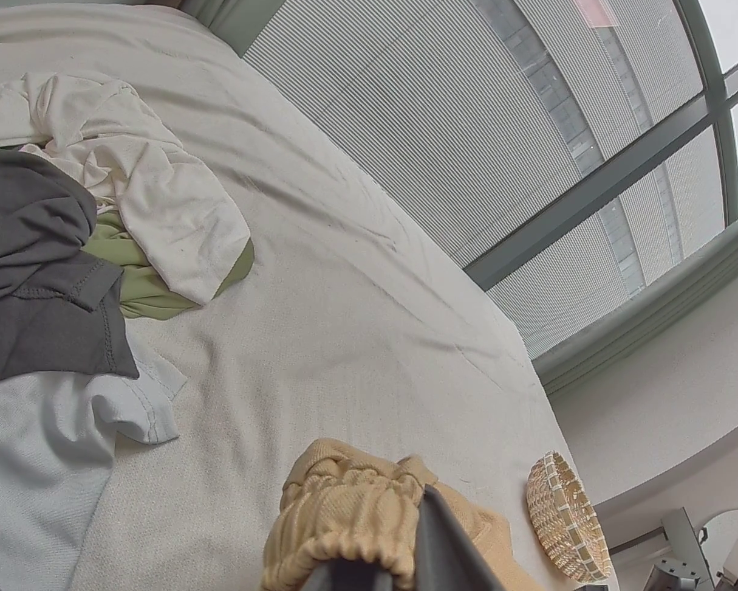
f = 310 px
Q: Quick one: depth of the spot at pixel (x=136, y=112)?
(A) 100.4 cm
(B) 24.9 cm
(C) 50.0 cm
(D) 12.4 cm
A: (B)
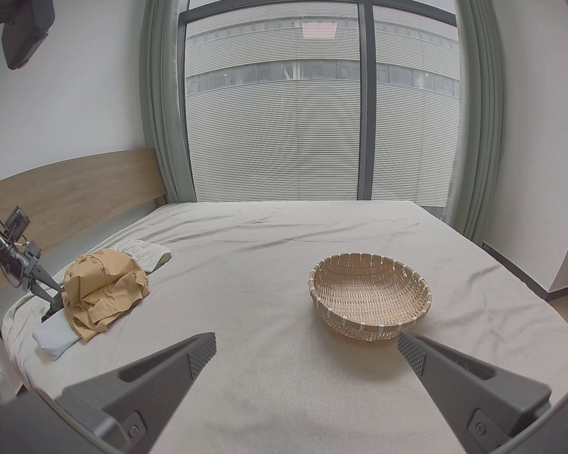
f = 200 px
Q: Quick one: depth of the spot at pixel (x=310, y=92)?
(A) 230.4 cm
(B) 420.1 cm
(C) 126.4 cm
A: (C)
